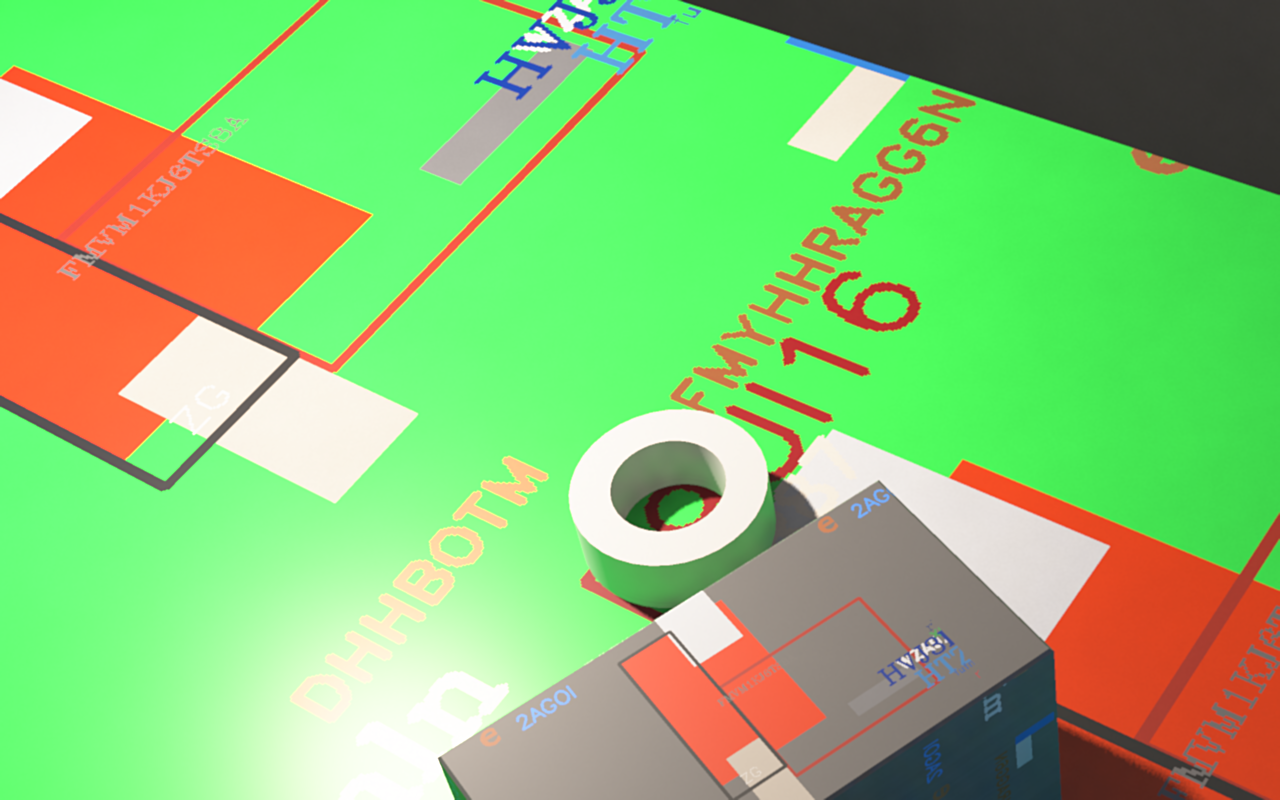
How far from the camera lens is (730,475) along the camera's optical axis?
2.017 ft

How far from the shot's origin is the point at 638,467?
0.63m

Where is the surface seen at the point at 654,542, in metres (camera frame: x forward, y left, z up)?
(0.604, -0.004, -0.038)

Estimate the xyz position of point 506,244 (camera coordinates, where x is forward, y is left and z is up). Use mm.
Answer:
(718, 42, 49)

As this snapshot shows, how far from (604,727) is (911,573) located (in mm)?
79

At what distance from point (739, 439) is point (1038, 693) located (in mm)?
141

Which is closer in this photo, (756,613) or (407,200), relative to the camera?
(756,613)

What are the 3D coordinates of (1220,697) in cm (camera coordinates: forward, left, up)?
(56.6, -14.5, -7.4)

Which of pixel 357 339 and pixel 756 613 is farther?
pixel 357 339

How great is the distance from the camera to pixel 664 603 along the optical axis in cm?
61.1

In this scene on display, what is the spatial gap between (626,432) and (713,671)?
133 mm

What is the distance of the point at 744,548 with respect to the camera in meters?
0.61

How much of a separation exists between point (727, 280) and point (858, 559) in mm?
183

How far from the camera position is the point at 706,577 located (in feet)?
1.98

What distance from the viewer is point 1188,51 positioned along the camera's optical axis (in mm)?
1107

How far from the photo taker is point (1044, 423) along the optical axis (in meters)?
0.63

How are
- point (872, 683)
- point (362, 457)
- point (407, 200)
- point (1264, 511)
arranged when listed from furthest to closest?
point (407, 200) → point (362, 457) → point (1264, 511) → point (872, 683)

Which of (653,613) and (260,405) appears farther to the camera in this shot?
(260,405)

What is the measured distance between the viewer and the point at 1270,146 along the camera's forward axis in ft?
3.67

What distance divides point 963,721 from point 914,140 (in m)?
0.27

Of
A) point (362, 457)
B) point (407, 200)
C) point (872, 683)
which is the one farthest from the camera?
point (407, 200)

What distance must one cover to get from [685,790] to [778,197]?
268 millimetres

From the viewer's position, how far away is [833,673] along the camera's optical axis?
50.5 centimetres
